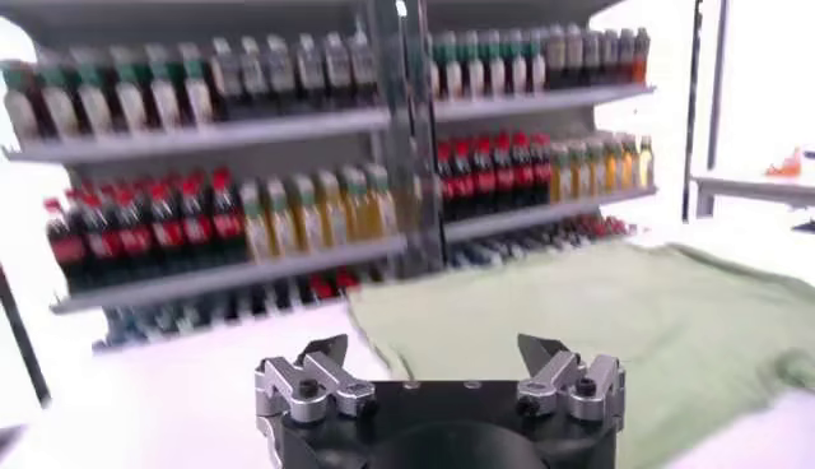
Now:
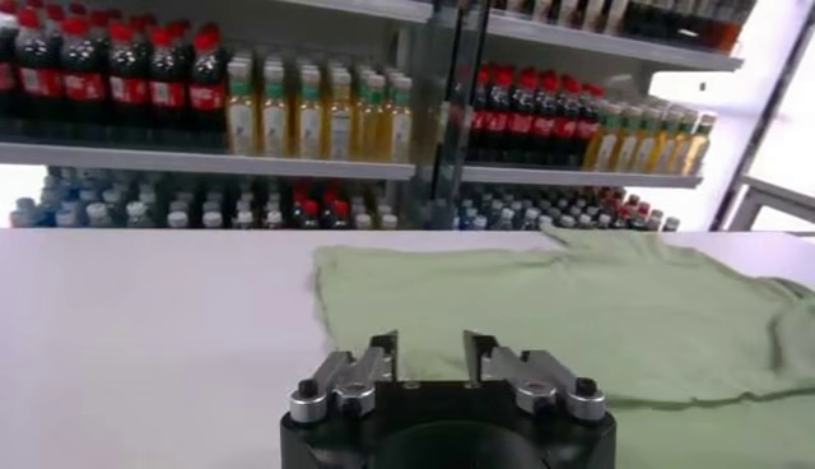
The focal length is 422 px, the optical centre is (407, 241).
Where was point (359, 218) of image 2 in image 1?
hidden
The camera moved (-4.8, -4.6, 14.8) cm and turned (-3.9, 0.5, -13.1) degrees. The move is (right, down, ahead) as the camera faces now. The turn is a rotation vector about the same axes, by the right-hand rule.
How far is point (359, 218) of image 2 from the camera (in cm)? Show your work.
Same point in image 1: hidden, so can't triangulate
Depth ~ 108.1 cm
